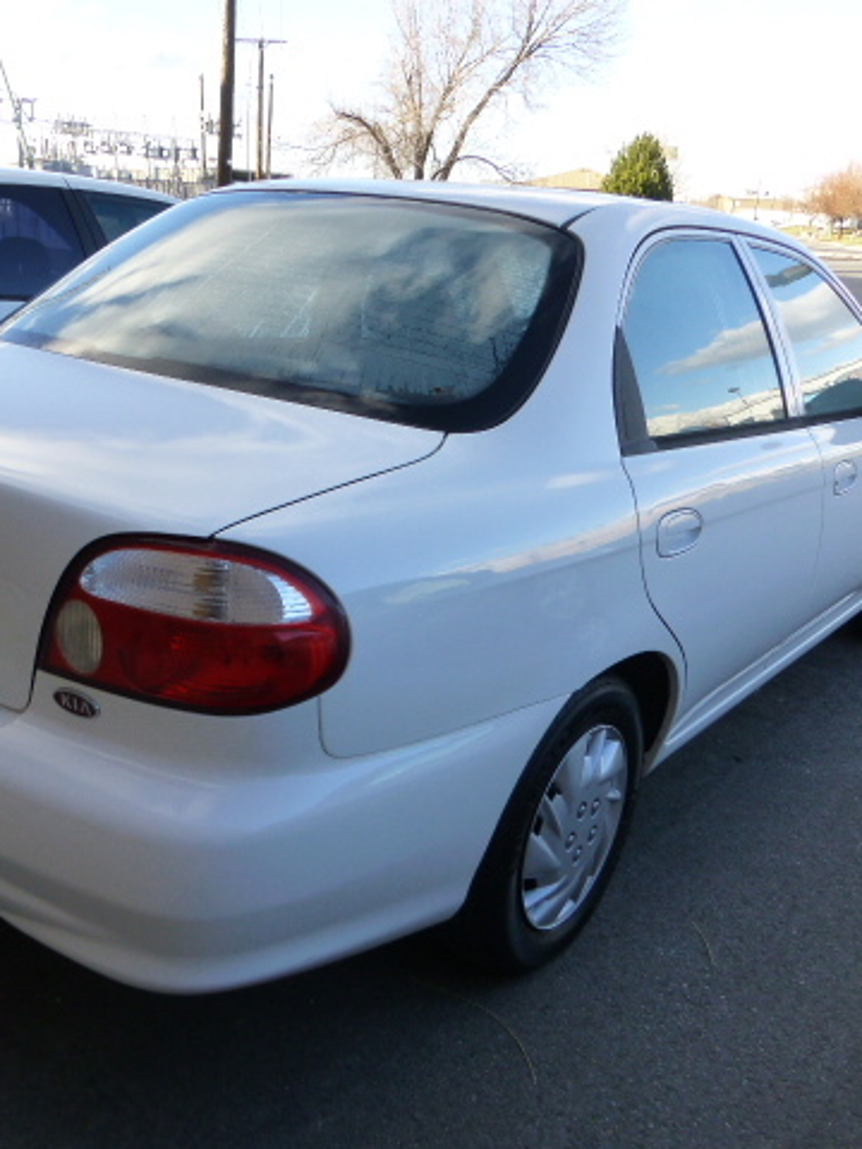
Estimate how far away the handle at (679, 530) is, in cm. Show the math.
Edges: (678, 508), (678, 555)
Actual size ~ 8.5 cm
Size in the image = 555 - 508 = 47 px
Focal length ~ 1060 px
Distance = focal length * actual size / size in the image = 1060 * 8.5 / 47 = 191.7 cm
